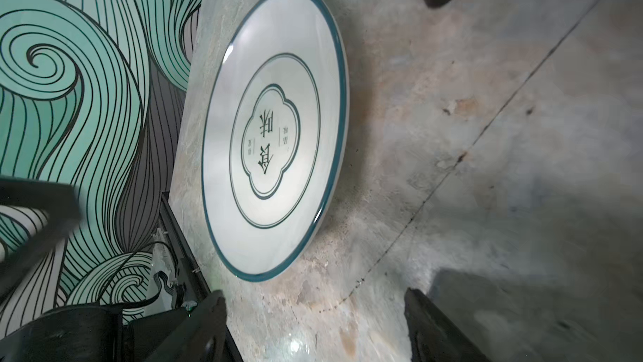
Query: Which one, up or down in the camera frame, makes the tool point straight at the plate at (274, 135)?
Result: Up
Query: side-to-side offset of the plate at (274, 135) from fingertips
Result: Left by 29 millimetres
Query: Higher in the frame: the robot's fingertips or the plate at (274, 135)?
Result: The plate at (274, 135)
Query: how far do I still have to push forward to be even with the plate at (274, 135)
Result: Approximately 121 millimetres
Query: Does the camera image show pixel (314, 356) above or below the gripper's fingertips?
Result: Below
